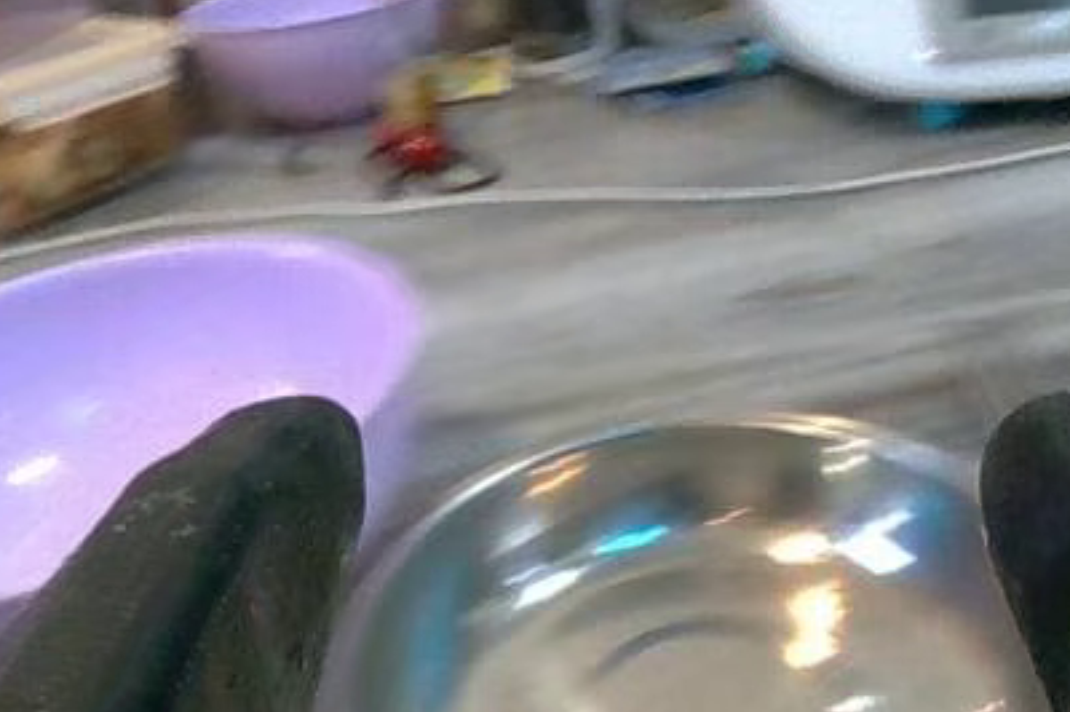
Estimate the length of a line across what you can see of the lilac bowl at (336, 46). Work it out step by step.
Real size ≈ 12.1 cm
Opposite edges: (210, 70), (436, 27)
Apparent size = sqrt((436 - 210)^2 + (70 - 27)^2) = 230 px
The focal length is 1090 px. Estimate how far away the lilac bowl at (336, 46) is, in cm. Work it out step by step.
Depth = focal length * real size / apparent size = 1090 * 12.1 / 230 = 57.3 cm
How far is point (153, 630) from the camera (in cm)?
6.2
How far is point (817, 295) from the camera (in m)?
0.37
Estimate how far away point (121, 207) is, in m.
0.52
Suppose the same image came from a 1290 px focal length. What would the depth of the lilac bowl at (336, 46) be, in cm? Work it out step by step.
Depth = focal length * real size / apparent size = 1290 * 12.1 / 230 = 67.9 cm
